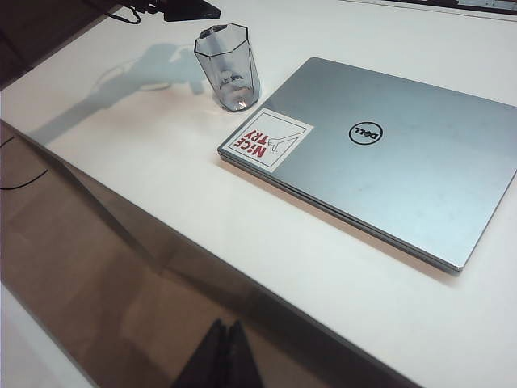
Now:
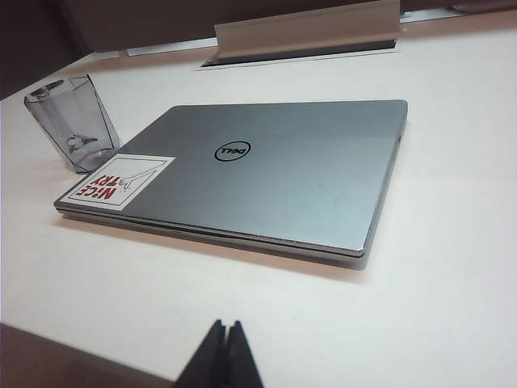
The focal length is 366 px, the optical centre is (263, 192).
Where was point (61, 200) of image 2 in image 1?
[223, 147]
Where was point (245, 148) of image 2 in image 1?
[378, 133]
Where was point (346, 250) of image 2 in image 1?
[450, 264]
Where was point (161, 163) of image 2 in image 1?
[302, 130]
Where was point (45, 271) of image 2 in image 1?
[216, 206]
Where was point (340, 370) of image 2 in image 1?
[424, 345]
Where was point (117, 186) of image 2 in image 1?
[266, 146]
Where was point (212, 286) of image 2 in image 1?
[339, 256]
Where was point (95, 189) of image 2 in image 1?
[249, 144]
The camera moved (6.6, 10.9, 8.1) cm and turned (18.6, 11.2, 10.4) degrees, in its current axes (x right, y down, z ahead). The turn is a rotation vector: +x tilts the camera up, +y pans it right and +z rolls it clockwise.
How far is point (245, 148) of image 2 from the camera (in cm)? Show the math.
In image 1: (378, 133)
Lens distortion: small
With the camera's turn undone = (378, 133) rotated by (-18.6, -11.2, -10.4) degrees = (301, 240)
Parallax in y = 240 - 148 = 92 px
Pixels from centre = 240 - 192 = 48 px
Depth = (focal length * move down - pixels from centre * move ahead) / parallax = (366 * 10.9 - 48 * 8.1) / 92 = (3989.4 - 388.8) / 92 = 3600.6 / 92 = 39.1 cm
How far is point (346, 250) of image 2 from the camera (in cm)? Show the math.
In image 1: (450, 264)
Lens distortion: small
With the camera's turn undone = (450, 264) rotated by (-18.6, -11.2, -10.4) degrees = (402, 357)
Parallax in y = 357 - 250 = 107 px
Pixels from centre = 357 - 192 = 165 px
Depth = (focal length * move down - pixels from centre * move ahead) / parallax = (366 * 10.9 - 165 * 8.1) / 107 = (3989.4 - 1336.5) / 107 = 2652.9 / 107 = 24.8 cm
